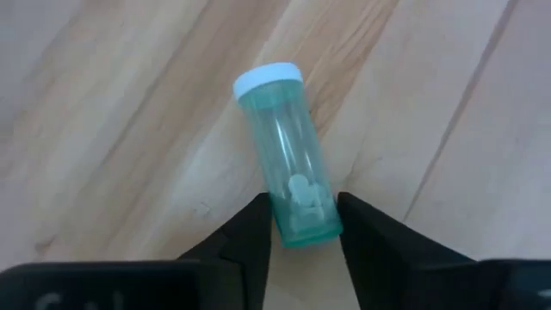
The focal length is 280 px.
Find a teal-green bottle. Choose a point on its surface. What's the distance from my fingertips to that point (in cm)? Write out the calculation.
Where the fingertips would meet: pixel (304, 206), depth ~ 11.0 cm
Teal-green bottle: pixel (288, 155), depth ~ 9.9 cm
Forward = object depth - fingertip depth = 9.9 - 11.0 = -1.1 cm
Right of the fingertips ~ -0.6 cm
Down from the fingertips ~ -2.0 cm
Total distance = sqrt(forward**2 + right**2 + down**2) = sqrt((-1.1)**2 + (-0.6)**2 + (-2.0)**2) = 2.4 cm
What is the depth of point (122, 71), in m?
0.125
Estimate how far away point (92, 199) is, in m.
0.116
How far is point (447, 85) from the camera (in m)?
0.121
